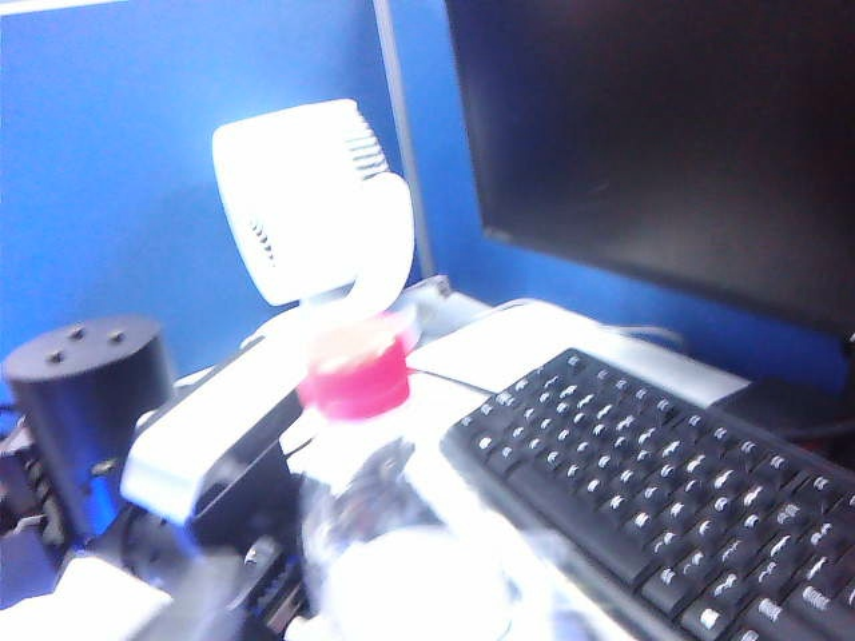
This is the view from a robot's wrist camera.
forward distance from the jaw tips along the gripper's pointing direction to the cap @ (356, 379)	69 millimeters.
required lateral move for the cap @ (356, 379)	Left.
